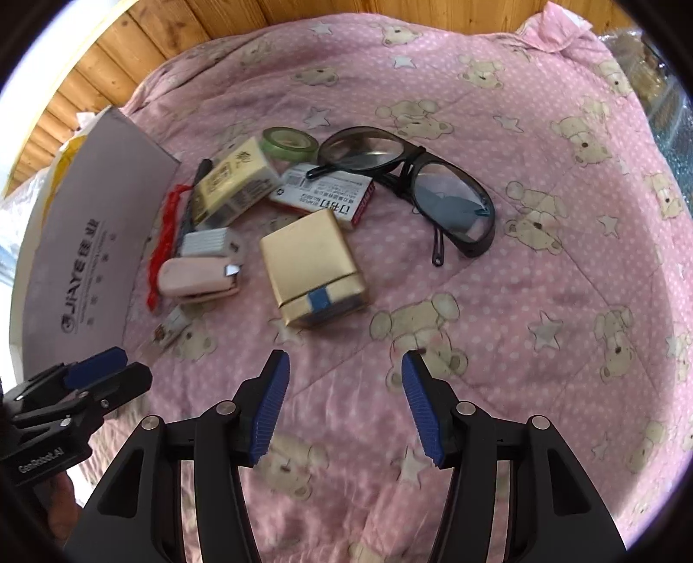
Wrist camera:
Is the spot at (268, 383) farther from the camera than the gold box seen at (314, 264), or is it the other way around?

the gold box seen at (314, 264)

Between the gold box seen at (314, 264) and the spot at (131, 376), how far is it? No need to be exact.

around 127 millimeters

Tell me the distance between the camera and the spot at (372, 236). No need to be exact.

around 178 millimeters

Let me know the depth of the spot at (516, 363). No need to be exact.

around 139 millimeters

